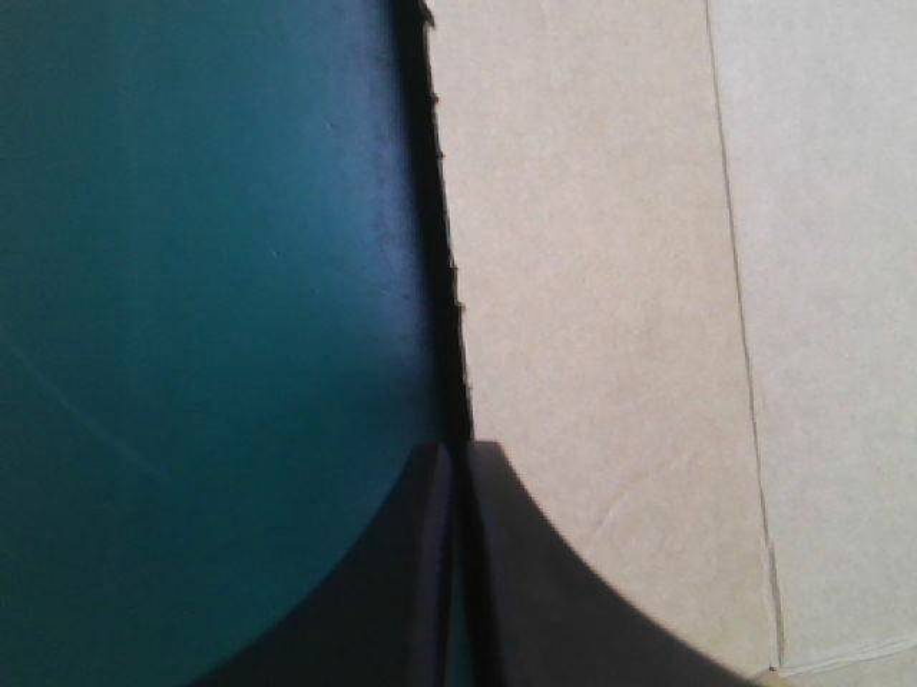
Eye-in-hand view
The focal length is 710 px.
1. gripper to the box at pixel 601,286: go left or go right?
It's right for the box at pixel 601,286.
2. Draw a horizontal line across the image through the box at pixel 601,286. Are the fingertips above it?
No.
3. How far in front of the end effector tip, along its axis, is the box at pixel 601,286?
Roughly 103 mm ahead of the tips.
